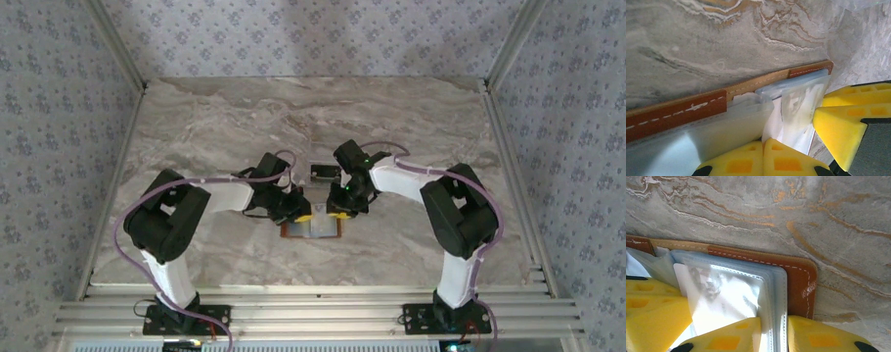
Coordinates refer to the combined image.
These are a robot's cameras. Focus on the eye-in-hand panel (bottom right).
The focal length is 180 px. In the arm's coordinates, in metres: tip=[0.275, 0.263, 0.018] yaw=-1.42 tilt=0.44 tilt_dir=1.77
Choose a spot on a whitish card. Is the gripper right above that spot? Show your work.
Whitish card: pixel (721, 292)
Going straight down, the gripper lands at: (774, 323)
Error right in the image ≈ -0.028 m
Error up in the image ≈ 0.013 m
Image right, in the arm's axes = (cos(yaw), sin(yaw)) = (cos(-1.42), sin(-1.42)) = (0.150, -0.989)
Image up, in the arm's axes = (-sin(yaw), cos(yaw)) = (0.989, 0.150)
Move = error right × image right + error up × image up = -0.028 × (0.150, -0.989) + 0.013 × (0.989, 0.150) = (0.009, 0.030) m
New position = tip + move = (0.275, 0.263) + (0.009, 0.030) = (0.284, 0.293) m
Length of the move = √(0.009² + 0.030²) = 0.031 m
Lined up (within 0.02 m)? 0.031 ≥ 0.02, so no
